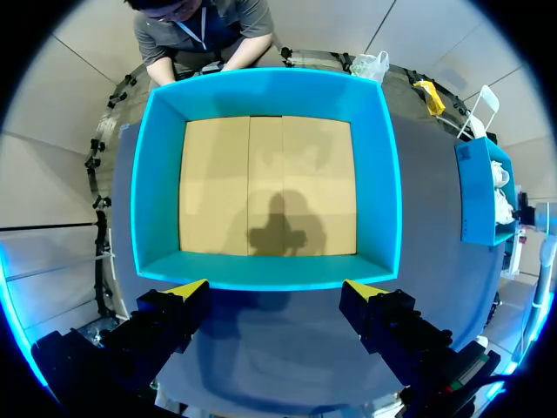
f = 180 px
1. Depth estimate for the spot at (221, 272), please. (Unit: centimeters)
24.0 cm
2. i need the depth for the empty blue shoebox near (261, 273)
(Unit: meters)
0.242 m
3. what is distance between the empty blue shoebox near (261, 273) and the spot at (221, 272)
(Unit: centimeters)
5.6 cm
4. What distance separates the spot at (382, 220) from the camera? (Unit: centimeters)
24.5 cm
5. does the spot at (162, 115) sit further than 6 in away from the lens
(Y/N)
Y
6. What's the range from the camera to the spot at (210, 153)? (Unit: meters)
0.338 m
